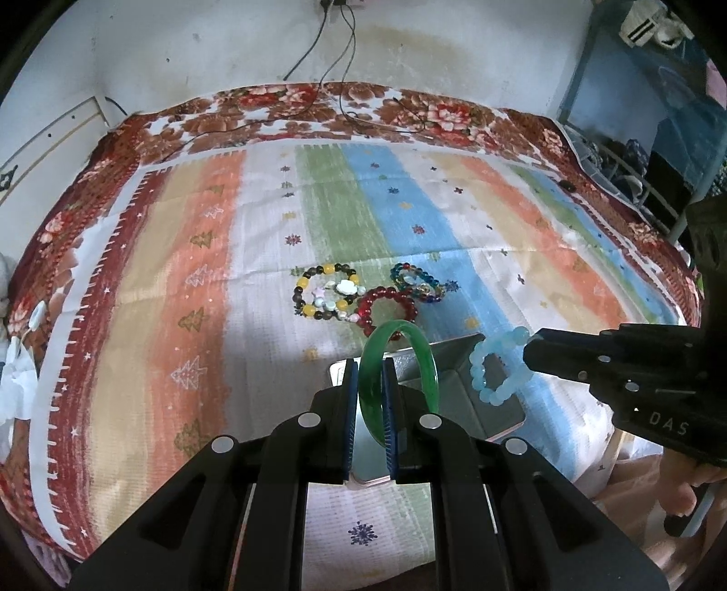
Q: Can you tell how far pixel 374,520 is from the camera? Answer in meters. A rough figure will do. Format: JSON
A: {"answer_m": 0.18}
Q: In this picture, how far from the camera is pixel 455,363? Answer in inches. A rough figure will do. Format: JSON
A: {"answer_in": 11}
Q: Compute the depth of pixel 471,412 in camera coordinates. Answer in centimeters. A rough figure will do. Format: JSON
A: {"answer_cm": 25}
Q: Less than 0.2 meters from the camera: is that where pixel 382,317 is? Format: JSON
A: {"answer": false}
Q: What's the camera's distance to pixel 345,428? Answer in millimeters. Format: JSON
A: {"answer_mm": 79}
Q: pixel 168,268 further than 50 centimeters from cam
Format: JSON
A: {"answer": false}
